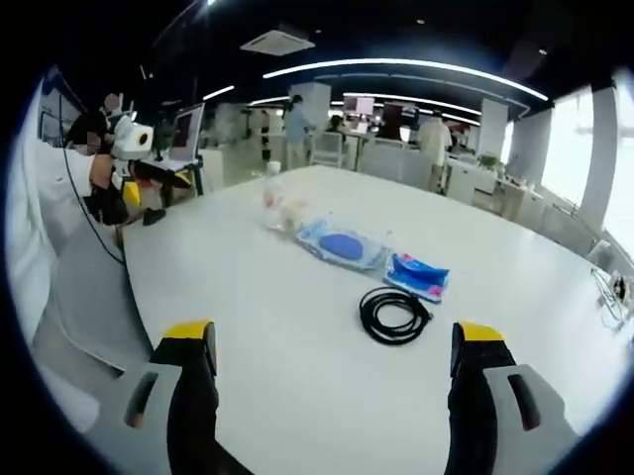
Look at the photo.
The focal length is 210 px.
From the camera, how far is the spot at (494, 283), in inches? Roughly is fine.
~15 inches
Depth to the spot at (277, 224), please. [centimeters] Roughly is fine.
~57 centimeters
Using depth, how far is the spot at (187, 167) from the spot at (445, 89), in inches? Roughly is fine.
~233 inches
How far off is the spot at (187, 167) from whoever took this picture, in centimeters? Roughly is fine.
~66 centimeters
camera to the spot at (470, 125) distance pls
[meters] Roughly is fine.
~4.06 meters
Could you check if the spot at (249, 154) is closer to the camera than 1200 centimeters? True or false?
True
